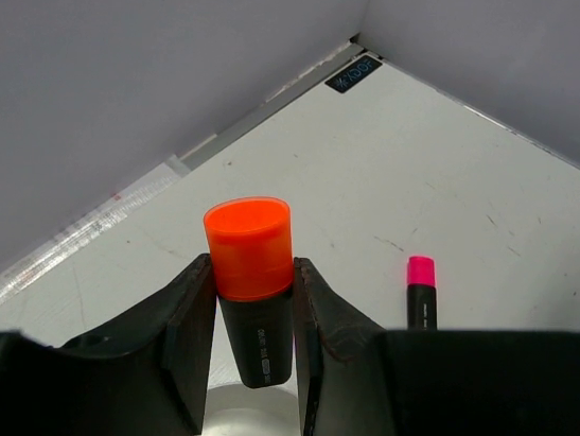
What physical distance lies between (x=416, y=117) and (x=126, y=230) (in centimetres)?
40.8

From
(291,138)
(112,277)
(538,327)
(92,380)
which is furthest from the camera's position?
(291,138)

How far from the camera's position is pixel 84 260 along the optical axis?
398 mm

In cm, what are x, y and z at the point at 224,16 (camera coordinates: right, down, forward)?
(-6.9, -21.0, 43.0)

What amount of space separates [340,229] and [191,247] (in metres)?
0.161

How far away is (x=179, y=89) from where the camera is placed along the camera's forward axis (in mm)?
442

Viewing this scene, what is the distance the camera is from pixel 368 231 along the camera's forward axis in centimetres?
46.0

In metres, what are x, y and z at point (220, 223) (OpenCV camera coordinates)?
(-0.022, 0.002, 0.127)

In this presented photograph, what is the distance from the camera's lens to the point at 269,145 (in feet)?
1.695

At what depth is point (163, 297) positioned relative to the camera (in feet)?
0.330

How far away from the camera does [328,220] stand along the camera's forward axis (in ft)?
1.516

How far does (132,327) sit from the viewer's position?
81 mm

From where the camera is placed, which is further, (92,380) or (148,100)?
(148,100)

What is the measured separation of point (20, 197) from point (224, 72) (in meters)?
0.257

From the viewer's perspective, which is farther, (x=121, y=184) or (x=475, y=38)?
(x=475, y=38)

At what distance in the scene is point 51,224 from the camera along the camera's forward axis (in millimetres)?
408

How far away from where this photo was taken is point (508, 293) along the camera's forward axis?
0.436 meters

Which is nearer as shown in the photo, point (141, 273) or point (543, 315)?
point (141, 273)

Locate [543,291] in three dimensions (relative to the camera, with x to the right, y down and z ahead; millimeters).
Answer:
(264, 76, 443)

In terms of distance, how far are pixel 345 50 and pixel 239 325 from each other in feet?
2.064

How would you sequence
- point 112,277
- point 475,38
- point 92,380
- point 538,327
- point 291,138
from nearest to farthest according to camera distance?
point 92,380
point 112,277
point 538,327
point 291,138
point 475,38

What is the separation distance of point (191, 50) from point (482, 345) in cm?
44.3

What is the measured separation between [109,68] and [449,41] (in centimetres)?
49.5
